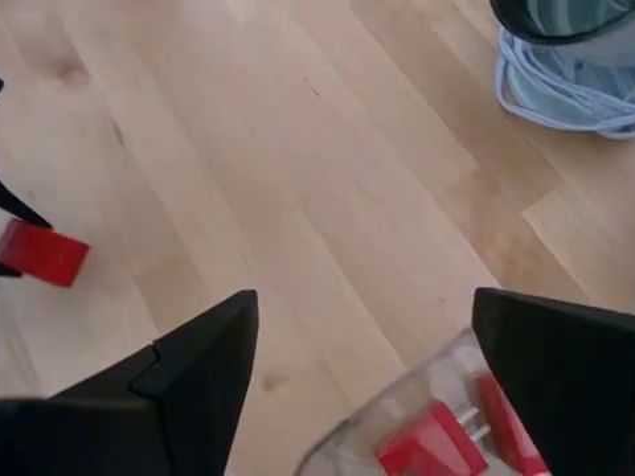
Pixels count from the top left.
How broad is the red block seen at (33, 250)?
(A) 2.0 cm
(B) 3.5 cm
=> B
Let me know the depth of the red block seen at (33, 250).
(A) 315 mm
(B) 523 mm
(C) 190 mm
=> A
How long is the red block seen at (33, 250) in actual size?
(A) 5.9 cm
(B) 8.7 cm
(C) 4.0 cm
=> A
